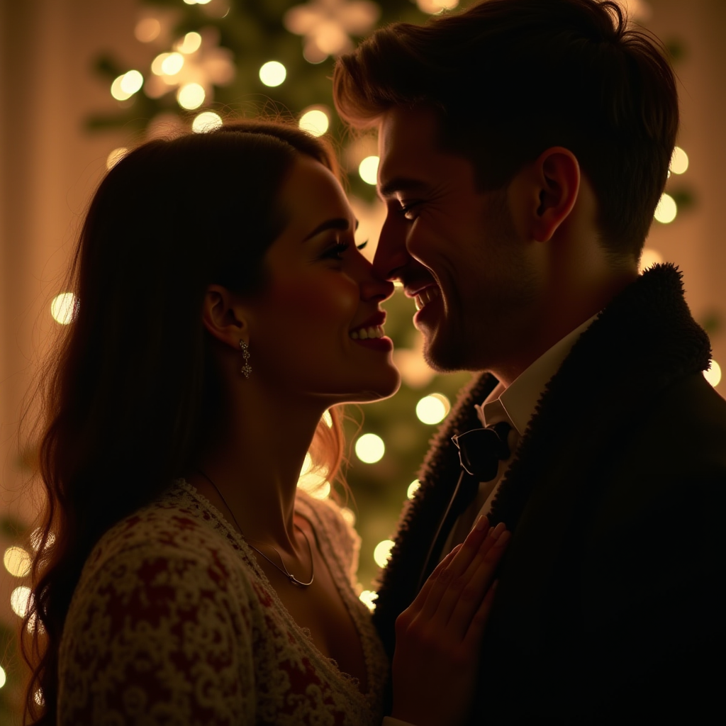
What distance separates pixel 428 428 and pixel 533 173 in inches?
39.3

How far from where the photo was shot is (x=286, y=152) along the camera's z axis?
1.53 metres

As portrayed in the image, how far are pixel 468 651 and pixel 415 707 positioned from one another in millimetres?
127

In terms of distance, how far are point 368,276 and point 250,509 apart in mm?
515

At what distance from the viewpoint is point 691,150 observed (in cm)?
339

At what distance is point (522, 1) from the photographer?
1.56 m

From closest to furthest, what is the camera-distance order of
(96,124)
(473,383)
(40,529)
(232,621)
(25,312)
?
(232,621) → (40,529) → (473,383) → (96,124) → (25,312)

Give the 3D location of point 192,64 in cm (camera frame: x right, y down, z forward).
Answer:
(-49, -85, 227)

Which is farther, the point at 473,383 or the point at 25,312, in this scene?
the point at 25,312

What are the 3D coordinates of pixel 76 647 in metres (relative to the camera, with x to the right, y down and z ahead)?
(-0.39, 0.38, 1.07)

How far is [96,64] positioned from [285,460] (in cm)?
144

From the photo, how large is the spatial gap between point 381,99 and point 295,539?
935mm

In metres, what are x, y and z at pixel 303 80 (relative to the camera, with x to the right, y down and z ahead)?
(-0.17, -0.80, 2.26)

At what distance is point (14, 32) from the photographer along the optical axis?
331cm

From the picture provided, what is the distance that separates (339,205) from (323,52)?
936 mm

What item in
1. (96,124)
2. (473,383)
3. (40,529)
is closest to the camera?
(40,529)

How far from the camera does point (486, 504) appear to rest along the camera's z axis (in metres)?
1.46

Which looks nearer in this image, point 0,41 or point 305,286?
point 305,286

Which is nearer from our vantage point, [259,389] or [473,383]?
[259,389]

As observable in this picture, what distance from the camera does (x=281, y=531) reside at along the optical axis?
5.05 feet

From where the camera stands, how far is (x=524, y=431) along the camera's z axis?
56.7 inches

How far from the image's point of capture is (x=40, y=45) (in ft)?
10.9

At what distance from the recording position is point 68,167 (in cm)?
343
